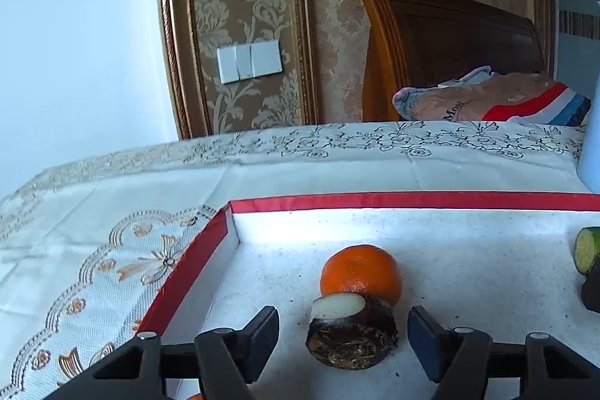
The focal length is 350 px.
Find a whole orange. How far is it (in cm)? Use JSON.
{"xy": [361, 270], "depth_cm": 16.9}
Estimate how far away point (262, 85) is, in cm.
83.3
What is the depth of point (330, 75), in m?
1.026
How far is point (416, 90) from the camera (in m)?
1.050
